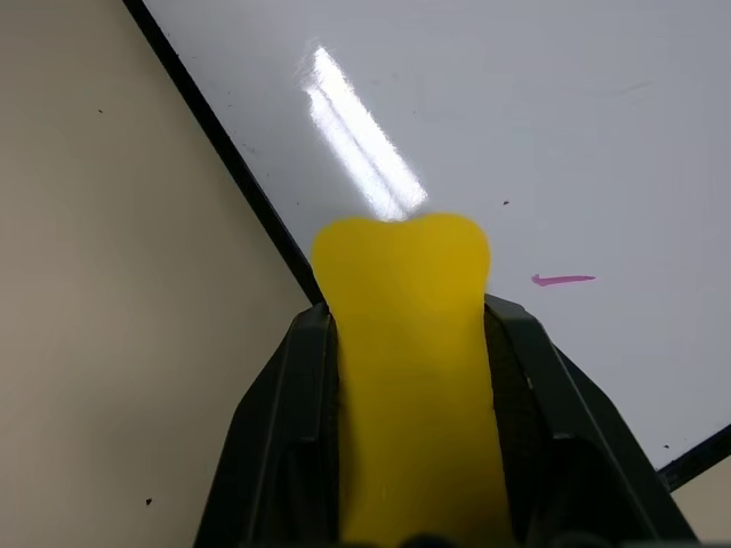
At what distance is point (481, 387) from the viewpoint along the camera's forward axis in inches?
3.20

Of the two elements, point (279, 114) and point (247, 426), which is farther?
point (279, 114)

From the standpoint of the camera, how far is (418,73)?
117 millimetres

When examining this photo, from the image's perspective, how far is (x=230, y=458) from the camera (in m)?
0.061

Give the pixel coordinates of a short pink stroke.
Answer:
[563, 279]

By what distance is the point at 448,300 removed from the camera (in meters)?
0.087

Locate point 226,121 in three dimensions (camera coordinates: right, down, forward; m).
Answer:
(-0.033, -0.038, 0.111)

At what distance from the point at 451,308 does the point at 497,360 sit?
13 mm

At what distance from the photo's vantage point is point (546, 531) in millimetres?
66

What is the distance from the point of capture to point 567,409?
0.064m

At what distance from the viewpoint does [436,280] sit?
0.291ft

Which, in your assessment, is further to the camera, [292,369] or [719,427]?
[719,427]

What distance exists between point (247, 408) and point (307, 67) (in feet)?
0.288

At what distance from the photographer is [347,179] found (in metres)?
0.112

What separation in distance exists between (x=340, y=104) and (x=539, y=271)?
65 millimetres

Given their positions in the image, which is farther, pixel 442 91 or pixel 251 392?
pixel 442 91

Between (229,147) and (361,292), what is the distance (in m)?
0.052

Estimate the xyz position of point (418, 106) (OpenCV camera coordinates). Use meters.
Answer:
(0.015, -0.043, 0.116)
